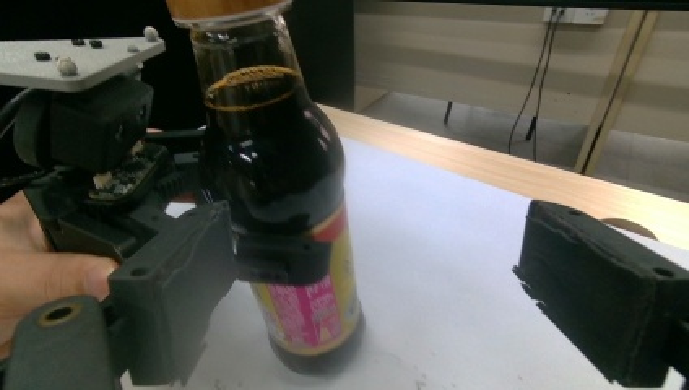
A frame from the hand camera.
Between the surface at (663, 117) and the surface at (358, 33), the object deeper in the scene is the surface at (358, 33).
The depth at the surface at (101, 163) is 142 mm.
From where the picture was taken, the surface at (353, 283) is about 202 mm away.
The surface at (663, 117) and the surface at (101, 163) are 1539 mm apart.
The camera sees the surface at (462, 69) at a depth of 1421 mm.
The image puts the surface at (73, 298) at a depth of 60 mm.
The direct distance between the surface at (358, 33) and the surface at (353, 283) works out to 1606 mm.
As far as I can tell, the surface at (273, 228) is 146 mm from the camera.
